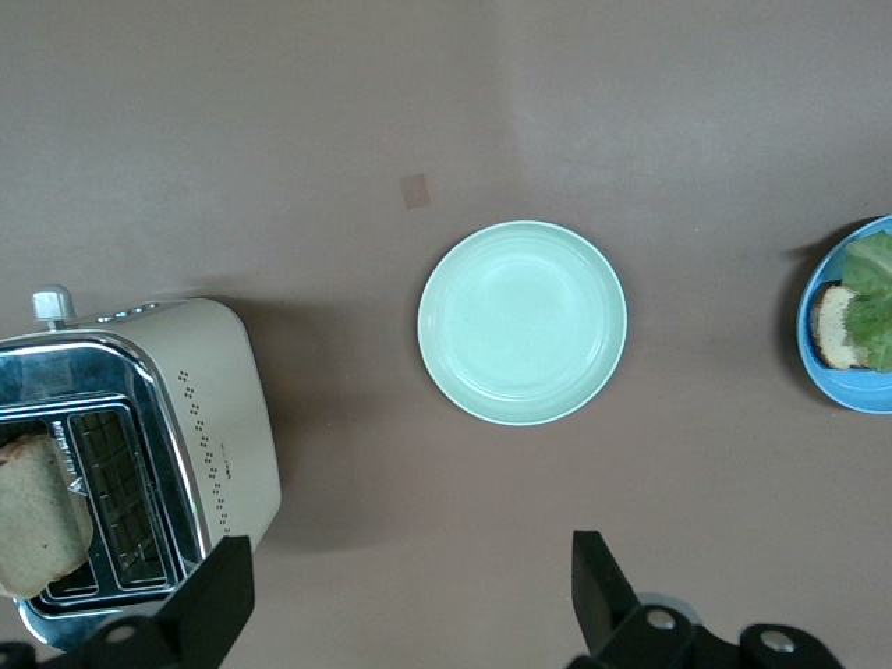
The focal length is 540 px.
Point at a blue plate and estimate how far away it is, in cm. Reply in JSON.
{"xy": [859, 389], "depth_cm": 54.1}
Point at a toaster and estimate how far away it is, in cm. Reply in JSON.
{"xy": [147, 393], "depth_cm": 36.3}
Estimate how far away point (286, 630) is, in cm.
61.7
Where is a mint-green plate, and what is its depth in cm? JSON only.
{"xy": [521, 312], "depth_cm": 52.6}
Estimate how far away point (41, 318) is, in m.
0.399
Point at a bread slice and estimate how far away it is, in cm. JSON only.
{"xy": [45, 519], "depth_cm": 37.5}
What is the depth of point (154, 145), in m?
0.497
